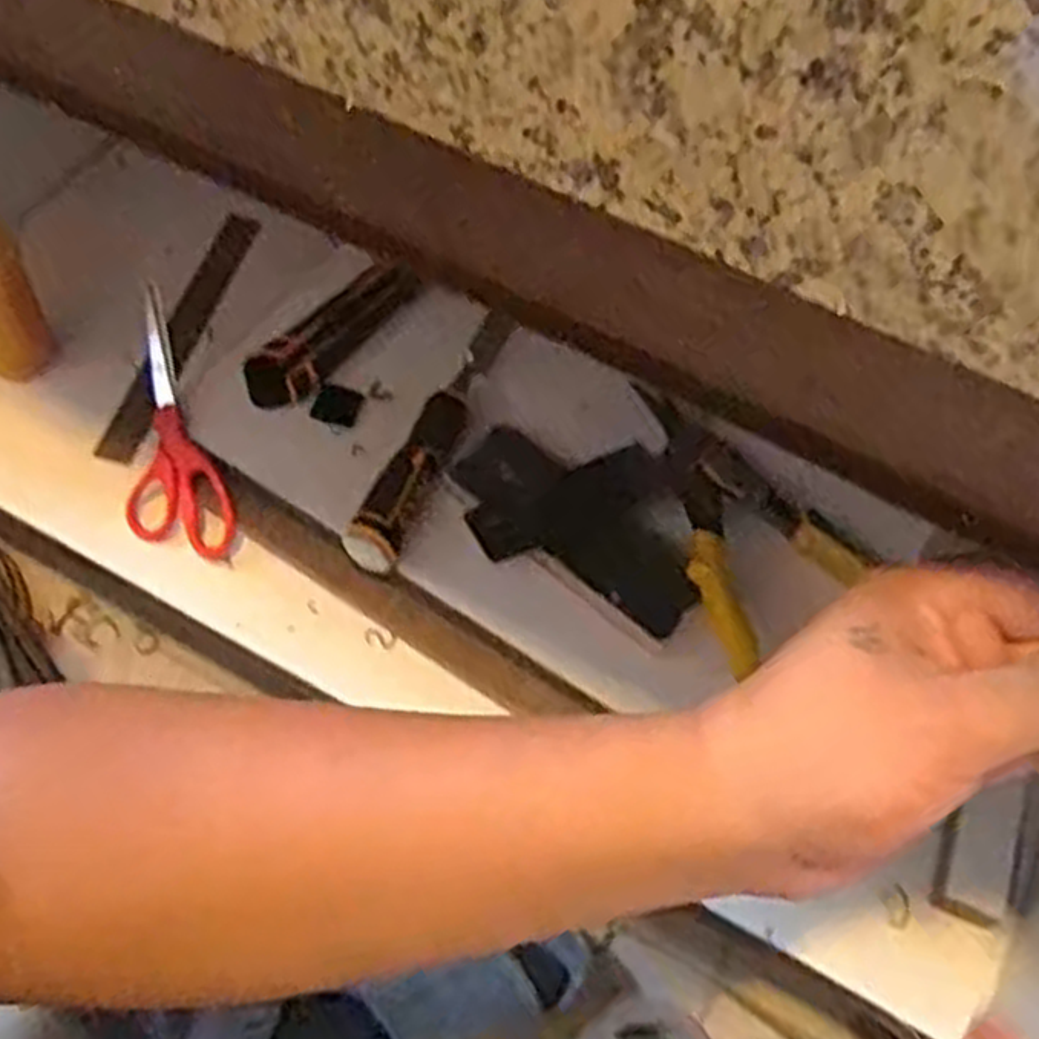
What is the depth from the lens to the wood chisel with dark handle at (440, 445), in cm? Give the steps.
Edge pixels: (493, 310), (360, 571)
Physical span parallel to the image plane ≈ 19.1 cm
Apparent span = √((493 - 360)² + (571 - 310)²) = 293 px
Focal length ≈ 1140 px
Distance = focal length × physical span / apparent span = 1140 × 19.1 / 293 = 74.3 cm
